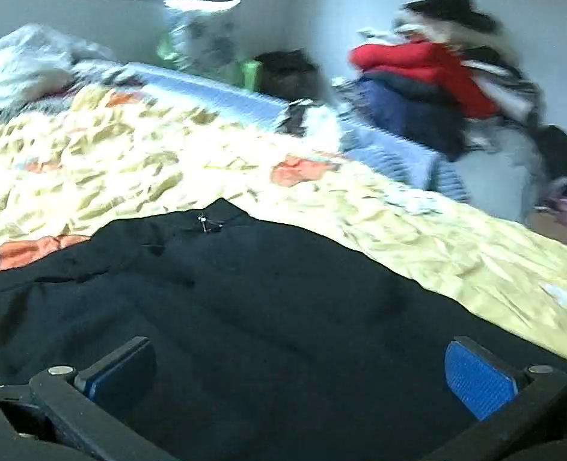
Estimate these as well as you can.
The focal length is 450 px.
- Point <186, 419> or point <210, 160>: which one is nearer the camera?
- Pretty sure it's point <186, 419>.
- Estimate the camera's range to point <73, 32>. A rough figure will do.
- About 1885 mm from the camera.
- I need to know which of point <272, 427> and point <201, 210> is farther from the camera.
- Point <201, 210> is farther.
- Find the depth of point <158, 138>. A rough figure will do.
- 665 mm.
- So how far away from us is point <322, 90> in this picture? A rough figure will do.
- Roughly 2701 mm from the viewpoint.
